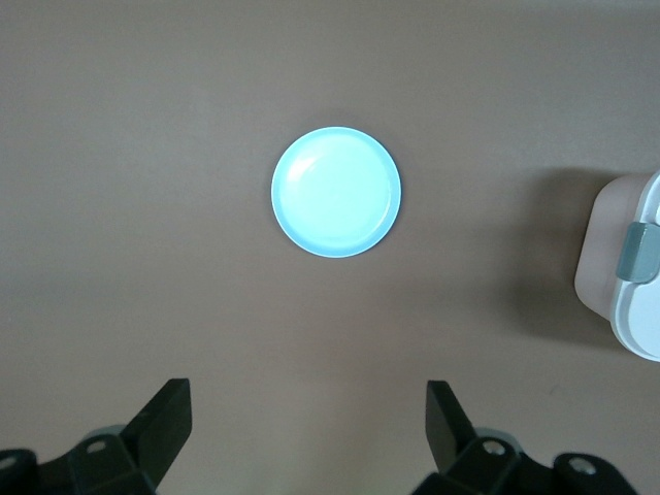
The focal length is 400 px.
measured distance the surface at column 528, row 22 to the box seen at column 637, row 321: 16.1 inches.
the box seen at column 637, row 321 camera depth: 17.3 inches.
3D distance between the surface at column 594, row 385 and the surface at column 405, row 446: 12.2 inches.
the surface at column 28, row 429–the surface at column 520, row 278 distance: 33.4 inches.
